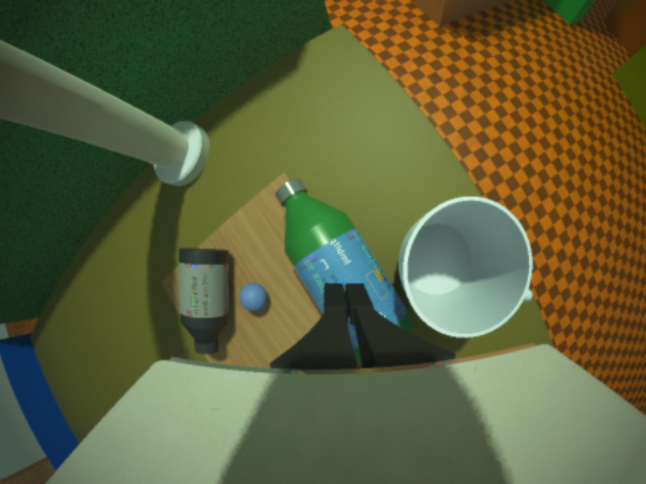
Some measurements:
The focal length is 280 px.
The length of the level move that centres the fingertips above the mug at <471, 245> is 8.3 cm.
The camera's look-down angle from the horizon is 78 deg.
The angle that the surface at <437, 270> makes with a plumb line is 90 deg.
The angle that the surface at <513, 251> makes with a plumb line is 1 deg.
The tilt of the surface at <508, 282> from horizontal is 89 deg.
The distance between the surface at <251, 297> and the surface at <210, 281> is 4.7 cm.
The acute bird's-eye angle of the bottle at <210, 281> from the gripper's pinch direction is 88 deg.
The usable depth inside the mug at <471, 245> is 11.3 cm.
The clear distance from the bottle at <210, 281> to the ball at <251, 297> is 1.5 cm.
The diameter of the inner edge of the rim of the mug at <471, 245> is 9.0 cm.
